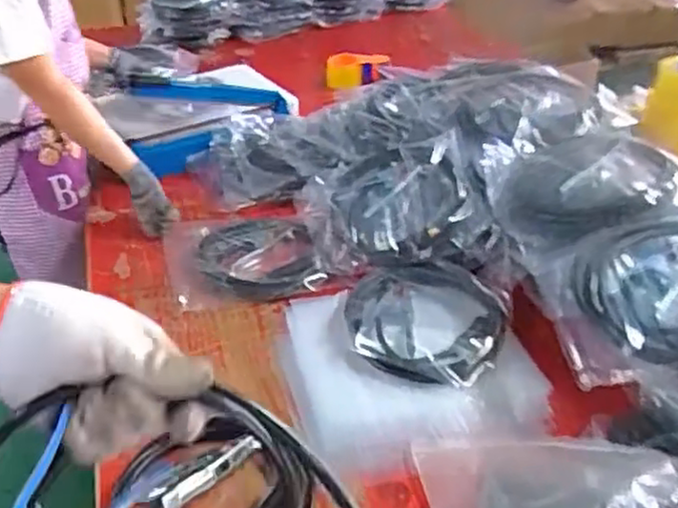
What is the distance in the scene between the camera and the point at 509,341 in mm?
1043

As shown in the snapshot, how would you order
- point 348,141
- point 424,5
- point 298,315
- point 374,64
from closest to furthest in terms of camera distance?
1. point 298,315
2. point 348,141
3. point 374,64
4. point 424,5

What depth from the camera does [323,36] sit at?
2239 millimetres

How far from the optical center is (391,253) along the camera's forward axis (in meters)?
1.162

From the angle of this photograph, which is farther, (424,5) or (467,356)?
(424,5)

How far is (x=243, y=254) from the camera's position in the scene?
1.216m

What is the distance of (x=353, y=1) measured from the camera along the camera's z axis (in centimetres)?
228.0

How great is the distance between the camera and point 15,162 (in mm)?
1270

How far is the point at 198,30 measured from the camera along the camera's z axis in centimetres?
209.8

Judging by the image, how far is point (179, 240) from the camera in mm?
1277

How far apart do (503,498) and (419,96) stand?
86.5 centimetres

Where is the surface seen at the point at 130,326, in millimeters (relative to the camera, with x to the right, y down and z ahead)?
(-133, 46, 435)

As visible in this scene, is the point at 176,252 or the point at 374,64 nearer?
the point at 176,252

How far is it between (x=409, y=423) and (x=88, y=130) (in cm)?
69.0

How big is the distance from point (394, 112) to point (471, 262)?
1.337 feet

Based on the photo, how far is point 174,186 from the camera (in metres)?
1.435

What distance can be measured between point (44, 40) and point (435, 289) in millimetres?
748

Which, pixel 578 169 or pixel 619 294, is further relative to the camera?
pixel 578 169

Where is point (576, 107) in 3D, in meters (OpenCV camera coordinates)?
(0.420, -0.264, 1.344)

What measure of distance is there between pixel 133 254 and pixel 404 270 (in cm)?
50.7

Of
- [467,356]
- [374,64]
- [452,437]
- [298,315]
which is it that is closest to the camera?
[452,437]

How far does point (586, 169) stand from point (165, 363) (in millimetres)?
878

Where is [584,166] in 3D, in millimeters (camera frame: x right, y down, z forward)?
(368, -134, 1142)
